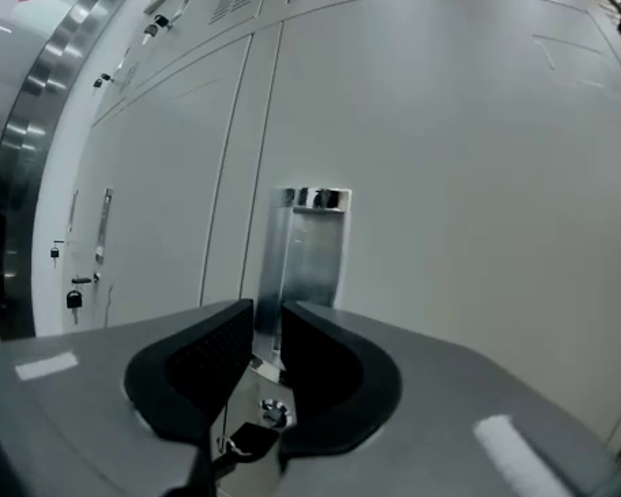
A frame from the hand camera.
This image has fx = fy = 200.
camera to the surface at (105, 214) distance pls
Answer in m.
0.190m or so.

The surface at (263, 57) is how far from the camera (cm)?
Close to 10.7cm.

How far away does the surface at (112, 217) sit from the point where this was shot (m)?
Its depth is about 0.180m.

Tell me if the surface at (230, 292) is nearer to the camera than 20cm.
yep

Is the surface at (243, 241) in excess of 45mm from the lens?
yep

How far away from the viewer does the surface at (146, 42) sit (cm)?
20.4cm or so.

